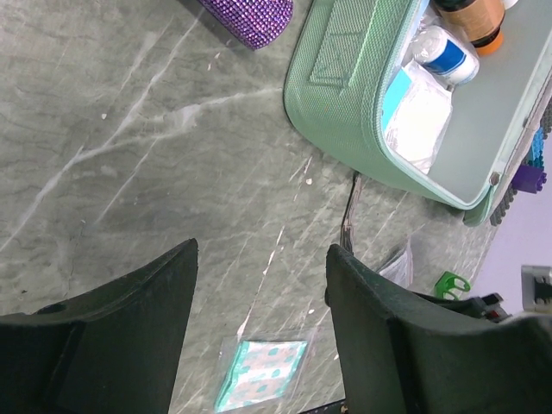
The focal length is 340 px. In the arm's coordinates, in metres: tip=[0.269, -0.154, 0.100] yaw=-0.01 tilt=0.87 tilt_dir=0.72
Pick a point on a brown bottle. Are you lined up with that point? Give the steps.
Brown bottle: pixel (479, 17)
Spot straight below the gripper: (172, 199)
Offset right in the image ≈ 0.271 m
Offset up in the image ≈ 0.128 m
Image right, in the arm's axes = (cos(yaw), sin(yaw)) = (cos(-0.01), sin(-0.01)) = (1.000, -0.010)
Image up, in the arm's axes = (-sin(yaw), cos(yaw)) = (0.010, 1.000)
Move = offset right × image right + offset up × image up = 0.271 × (1.000, -0.010) + 0.128 × (0.010, 1.000) = (0.272, 0.125) m
New position = tip + move = (0.269, -0.154) + (0.272, 0.125) = (0.541, -0.029) m
Length of the move = √(0.272² + 0.125²) = 0.299 m
Lined up (within 0.02 m)? 0.299 ≥ 0.02, so no
